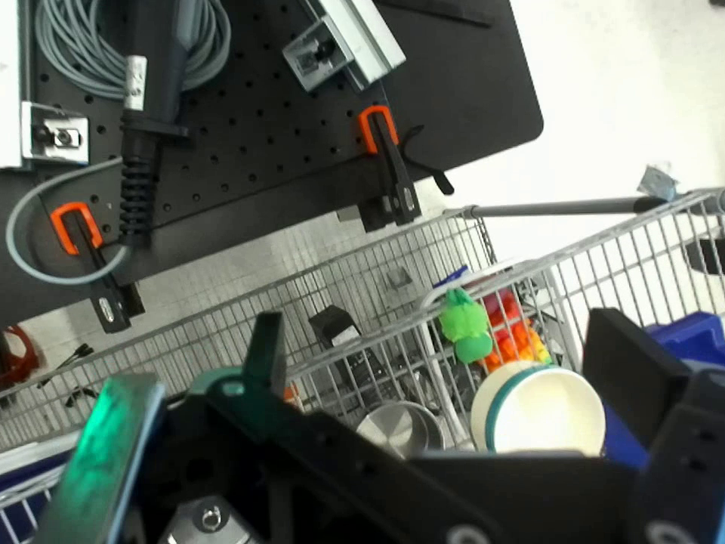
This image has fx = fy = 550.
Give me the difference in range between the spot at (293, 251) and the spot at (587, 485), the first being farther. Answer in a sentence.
The spot at (293, 251) is farther by 48.7 inches.
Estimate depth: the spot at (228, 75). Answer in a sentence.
I'd say 19.6 inches.
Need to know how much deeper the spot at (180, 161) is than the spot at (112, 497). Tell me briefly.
16.0 inches more distance.
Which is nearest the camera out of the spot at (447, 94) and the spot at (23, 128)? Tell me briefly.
The spot at (23, 128).
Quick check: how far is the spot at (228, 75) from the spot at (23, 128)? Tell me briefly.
approx 6.9 inches
